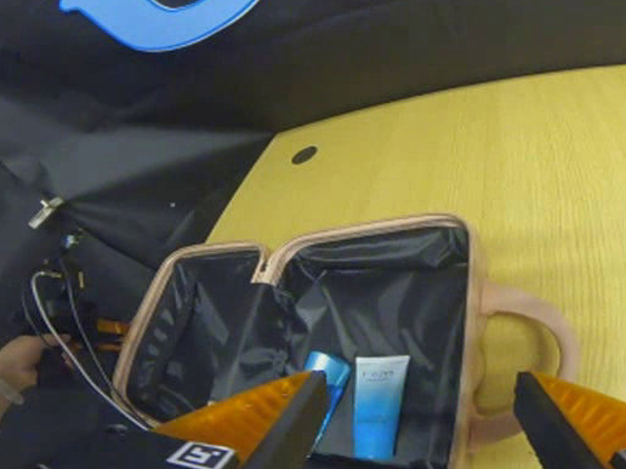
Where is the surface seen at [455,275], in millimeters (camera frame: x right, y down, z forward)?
(127, 42, 313)

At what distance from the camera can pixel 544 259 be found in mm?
290

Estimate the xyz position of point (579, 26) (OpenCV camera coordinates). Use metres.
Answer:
(0.355, -0.375, 0.339)

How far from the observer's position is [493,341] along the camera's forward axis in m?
0.264

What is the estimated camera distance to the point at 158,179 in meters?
0.685

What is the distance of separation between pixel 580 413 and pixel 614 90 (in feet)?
1.698

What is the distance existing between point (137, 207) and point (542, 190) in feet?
2.389

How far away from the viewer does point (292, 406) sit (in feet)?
0.384

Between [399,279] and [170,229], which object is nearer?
[399,279]

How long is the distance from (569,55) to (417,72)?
257 mm

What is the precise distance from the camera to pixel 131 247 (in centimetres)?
78.6

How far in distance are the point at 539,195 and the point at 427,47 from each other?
1.085 feet

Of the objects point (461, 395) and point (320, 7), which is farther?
point (320, 7)

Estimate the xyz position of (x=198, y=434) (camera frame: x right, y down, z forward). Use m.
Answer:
(-0.041, 0.068, 0.093)

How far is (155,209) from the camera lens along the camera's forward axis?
29.14 inches

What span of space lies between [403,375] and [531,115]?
0.399 m

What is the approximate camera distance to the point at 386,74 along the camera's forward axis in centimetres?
55.0

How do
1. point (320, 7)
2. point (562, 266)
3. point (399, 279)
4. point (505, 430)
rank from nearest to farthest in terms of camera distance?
point (505, 430), point (562, 266), point (399, 279), point (320, 7)

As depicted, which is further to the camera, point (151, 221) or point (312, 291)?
point (151, 221)

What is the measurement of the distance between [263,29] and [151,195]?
42.5 cm

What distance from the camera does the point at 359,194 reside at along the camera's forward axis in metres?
0.502

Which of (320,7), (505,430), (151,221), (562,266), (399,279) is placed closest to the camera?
(505,430)

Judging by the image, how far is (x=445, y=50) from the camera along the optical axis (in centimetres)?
47.5
